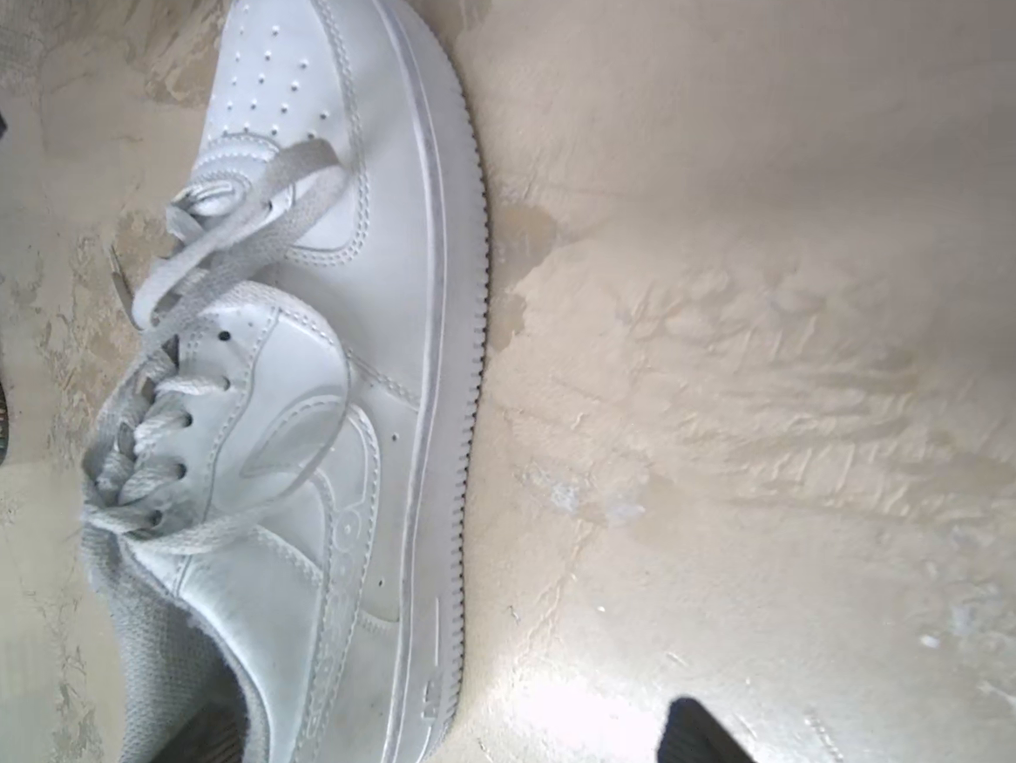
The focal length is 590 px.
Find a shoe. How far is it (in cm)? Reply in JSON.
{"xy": [281, 436], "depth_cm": 16.7}
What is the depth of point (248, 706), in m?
0.161
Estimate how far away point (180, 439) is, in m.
0.162
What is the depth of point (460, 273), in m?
0.194
